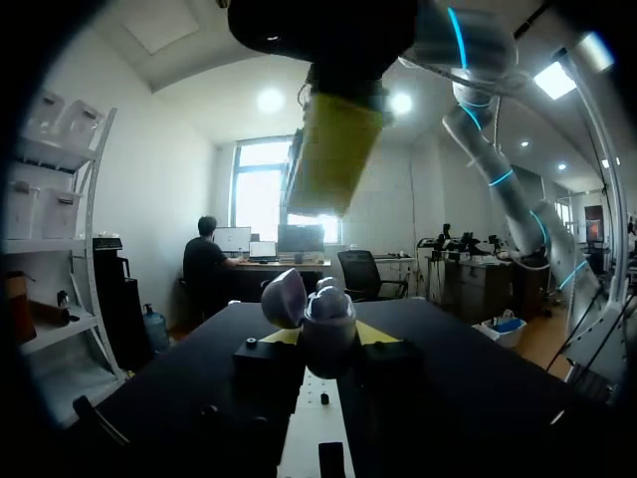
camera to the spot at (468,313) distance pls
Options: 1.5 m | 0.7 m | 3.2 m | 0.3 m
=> 1.5 m
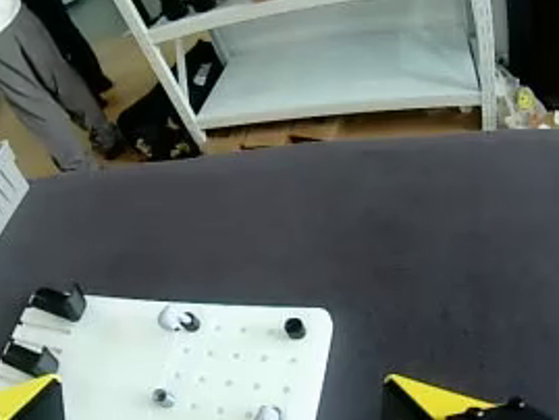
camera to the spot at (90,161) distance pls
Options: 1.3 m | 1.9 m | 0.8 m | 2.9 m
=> 1.9 m
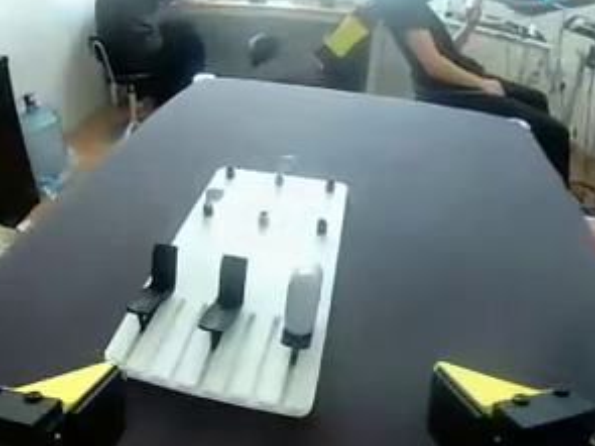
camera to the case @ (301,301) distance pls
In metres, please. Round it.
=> 0.3 m
